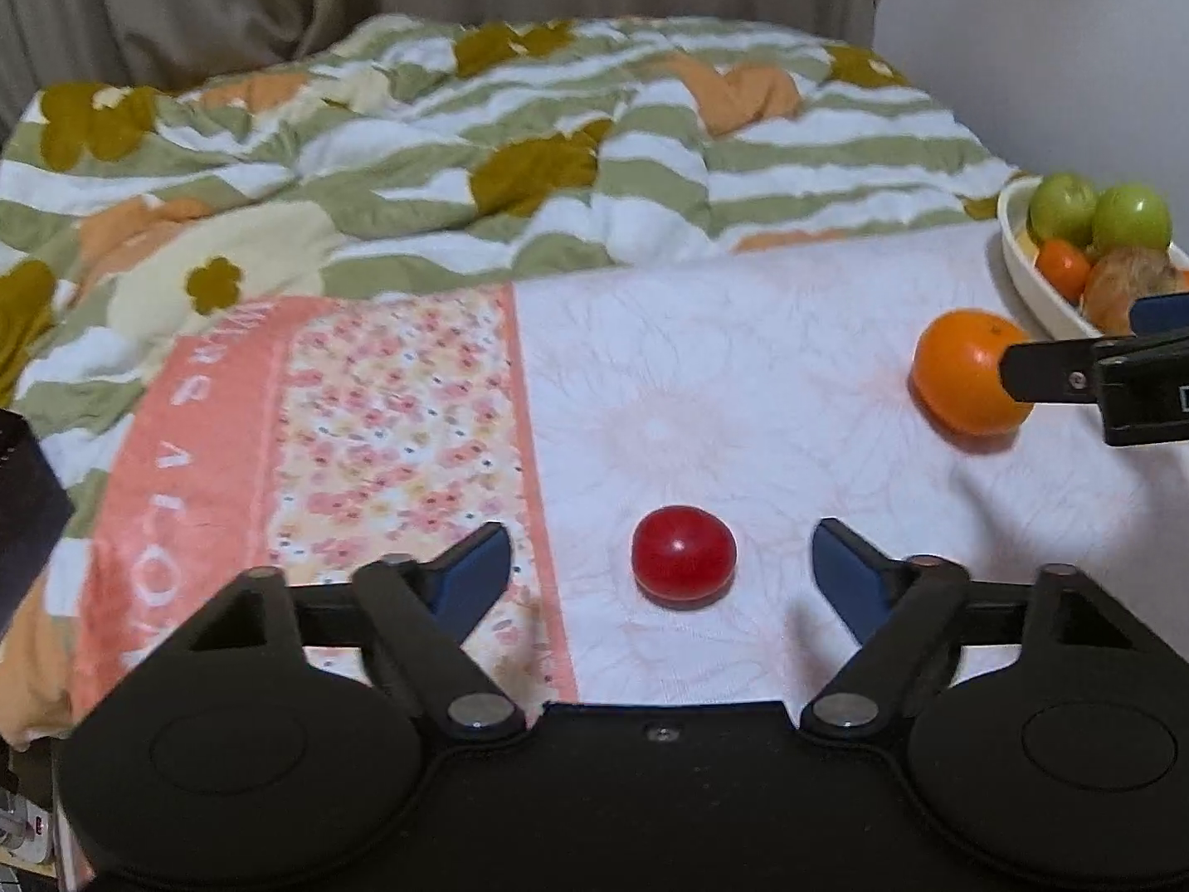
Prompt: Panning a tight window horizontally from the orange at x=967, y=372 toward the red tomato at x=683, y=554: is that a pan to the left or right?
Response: Left

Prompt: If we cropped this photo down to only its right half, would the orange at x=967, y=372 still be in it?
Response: Yes

